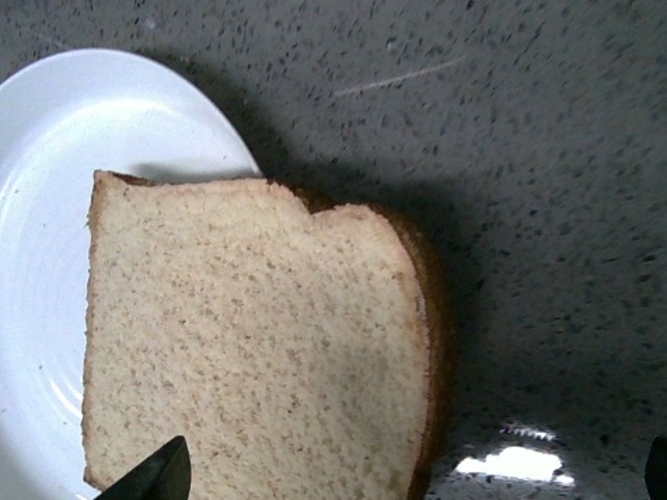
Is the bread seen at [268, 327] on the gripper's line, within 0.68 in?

No

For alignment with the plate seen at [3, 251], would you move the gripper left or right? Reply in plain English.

For alignment with the plate seen at [3, 251], the direction of travel is left.

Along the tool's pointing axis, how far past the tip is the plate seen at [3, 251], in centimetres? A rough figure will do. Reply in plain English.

The plate seen at [3, 251] lies ahead of the gripper tips, along the gripper axis, by 14 cm.

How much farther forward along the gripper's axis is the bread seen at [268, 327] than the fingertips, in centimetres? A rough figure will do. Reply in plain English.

Only counting the approach direction, the bread seen at [268, 327] is forward of the fingertip plane by 5 cm.

